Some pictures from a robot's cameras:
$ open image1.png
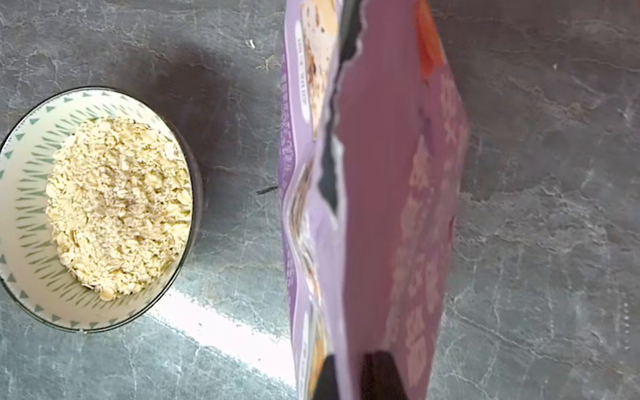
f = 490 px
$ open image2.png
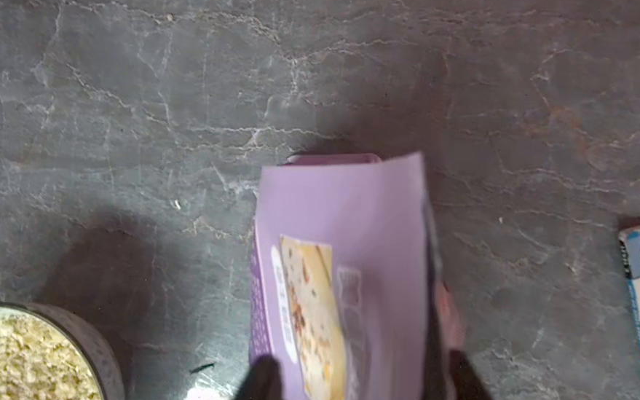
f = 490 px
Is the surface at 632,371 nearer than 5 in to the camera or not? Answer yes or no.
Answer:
No.
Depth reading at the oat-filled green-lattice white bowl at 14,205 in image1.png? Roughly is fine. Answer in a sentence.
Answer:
The oat-filled green-lattice white bowl at 14,205 in image1.png lies at roughly 11 in from the camera.
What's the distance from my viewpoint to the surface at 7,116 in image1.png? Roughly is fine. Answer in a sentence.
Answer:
The surface at 7,116 in image1.png has a depth from the camera of 13 in.
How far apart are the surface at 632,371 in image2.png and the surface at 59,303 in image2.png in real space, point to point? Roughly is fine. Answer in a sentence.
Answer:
The segment joining the surface at 632,371 in image2.png and the surface at 59,303 in image2.png has a length of 13 in.
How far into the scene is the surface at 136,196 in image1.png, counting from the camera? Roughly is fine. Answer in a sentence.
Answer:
Seen from the camera, the surface at 136,196 in image1.png lies at a depth of 11 in.
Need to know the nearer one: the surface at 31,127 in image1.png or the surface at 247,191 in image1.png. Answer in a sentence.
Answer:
Looking at the surface at 31,127 in image1.png and the surface at 247,191 in image1.png, the camera sits closer to the surface at 31,127 in image1.png.
